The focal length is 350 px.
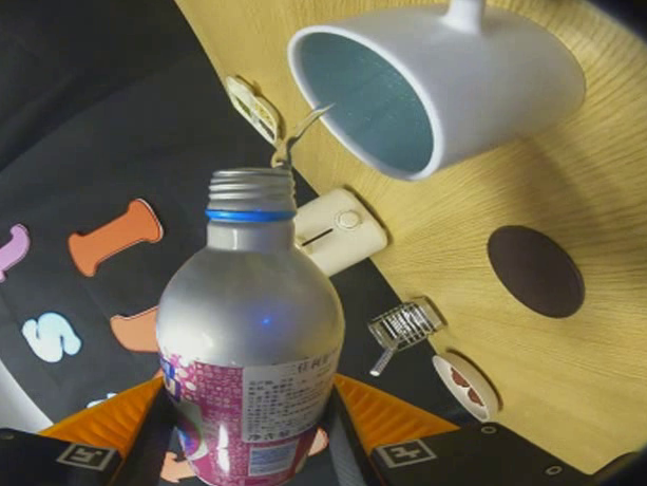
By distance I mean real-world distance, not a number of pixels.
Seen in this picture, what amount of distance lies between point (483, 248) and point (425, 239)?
0.360 ft

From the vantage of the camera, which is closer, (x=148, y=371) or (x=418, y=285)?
(x=418, y=285)

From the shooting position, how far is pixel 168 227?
774mm

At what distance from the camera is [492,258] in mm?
304

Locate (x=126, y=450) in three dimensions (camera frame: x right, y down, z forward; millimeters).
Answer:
(-53, 70, 71)

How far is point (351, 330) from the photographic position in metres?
0.848

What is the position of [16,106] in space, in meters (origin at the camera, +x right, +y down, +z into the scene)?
(-0.742, -0.432, 0.553)

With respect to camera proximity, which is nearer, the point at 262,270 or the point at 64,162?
the point at 262,270

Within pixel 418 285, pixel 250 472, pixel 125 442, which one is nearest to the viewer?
pixel 125 442

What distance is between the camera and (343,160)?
468 mm

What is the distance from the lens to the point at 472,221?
0.978ft

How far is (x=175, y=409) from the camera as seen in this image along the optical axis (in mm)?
107

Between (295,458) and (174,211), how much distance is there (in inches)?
30.36

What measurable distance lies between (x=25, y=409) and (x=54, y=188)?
957 millimetres

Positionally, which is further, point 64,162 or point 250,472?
point 64,162

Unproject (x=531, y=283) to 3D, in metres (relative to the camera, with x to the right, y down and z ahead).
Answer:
(0.185, 0.036, 0.260)

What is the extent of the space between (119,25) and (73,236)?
643 millimetres

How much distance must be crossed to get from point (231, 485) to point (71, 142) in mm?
997

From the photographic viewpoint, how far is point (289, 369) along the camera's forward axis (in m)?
0.097

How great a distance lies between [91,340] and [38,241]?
358mm

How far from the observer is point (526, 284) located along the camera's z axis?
269 mm

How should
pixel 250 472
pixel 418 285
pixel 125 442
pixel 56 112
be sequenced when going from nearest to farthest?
pixel 125 442, pixel 250 472, pixel 418 285, pixel 56 112

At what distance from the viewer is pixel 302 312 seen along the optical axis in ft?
0.334
